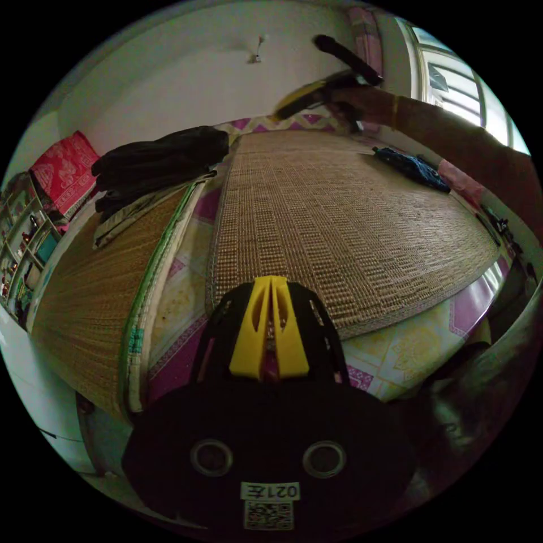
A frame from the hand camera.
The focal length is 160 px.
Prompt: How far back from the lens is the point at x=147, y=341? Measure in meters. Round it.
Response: 0.18 meters

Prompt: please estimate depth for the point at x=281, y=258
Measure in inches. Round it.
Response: 10 inches

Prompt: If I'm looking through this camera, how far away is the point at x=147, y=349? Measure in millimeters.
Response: 179 millimeters

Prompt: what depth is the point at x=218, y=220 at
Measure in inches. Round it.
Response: 13 inches

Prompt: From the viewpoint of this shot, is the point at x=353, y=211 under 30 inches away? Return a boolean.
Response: true

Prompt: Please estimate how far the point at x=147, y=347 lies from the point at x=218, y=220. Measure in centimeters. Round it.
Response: 28 centimeters

